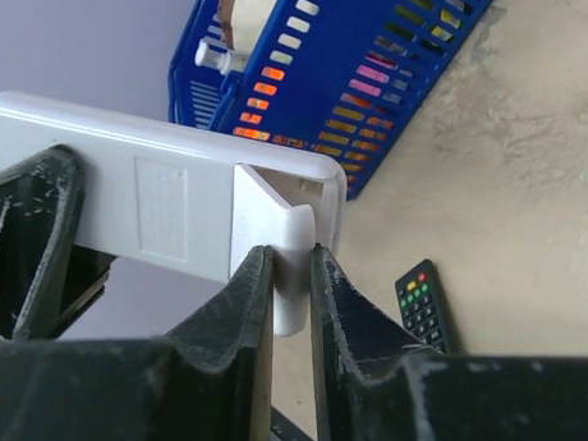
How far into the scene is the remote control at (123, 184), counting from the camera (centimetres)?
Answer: ~16.8 cm
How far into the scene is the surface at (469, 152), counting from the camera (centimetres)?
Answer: ~45.0 cm
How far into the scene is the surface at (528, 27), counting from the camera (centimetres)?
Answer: ~41.8 cm
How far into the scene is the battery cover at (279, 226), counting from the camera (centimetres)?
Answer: ~14.8 cm
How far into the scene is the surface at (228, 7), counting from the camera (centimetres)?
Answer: ~55.2 cm
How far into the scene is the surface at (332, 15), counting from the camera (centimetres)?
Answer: ~41.9 cm
